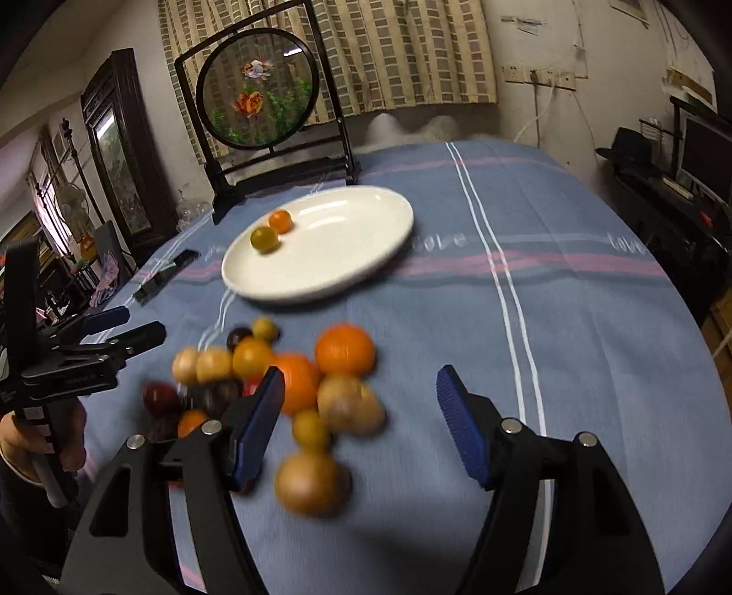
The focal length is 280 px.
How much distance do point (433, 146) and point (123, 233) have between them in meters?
2.047

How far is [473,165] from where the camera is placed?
1.506 feet

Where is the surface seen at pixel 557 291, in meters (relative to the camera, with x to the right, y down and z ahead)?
(0.176, -0.007, 0.210)

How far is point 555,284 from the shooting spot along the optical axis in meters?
0.215

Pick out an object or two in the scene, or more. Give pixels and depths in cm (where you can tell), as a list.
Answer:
- round goldfish screen (261, 96): 46.2 cm
- small orange fruit (280, 221): 40.5 cm
- white plate (357, 256)
- greenish fruit (264, 239): 36.7 cm
- black phone (167, 270): 44.6 cm

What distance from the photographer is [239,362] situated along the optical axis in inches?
8.35

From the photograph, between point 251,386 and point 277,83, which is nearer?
point 251,386

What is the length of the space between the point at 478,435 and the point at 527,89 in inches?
50.61

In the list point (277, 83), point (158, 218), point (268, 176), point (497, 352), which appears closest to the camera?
point (497, 352)

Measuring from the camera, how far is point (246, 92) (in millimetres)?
452

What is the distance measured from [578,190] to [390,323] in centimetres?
41.0

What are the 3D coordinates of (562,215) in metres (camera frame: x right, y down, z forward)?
(0.264, -0.110, 0.291)

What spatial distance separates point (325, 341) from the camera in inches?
7.94

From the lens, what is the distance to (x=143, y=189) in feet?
3.854

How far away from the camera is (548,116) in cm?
78.9

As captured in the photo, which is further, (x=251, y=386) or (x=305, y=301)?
(x=305, y=301)

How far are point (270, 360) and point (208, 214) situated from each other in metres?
0.597

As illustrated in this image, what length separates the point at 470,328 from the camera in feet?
0.707
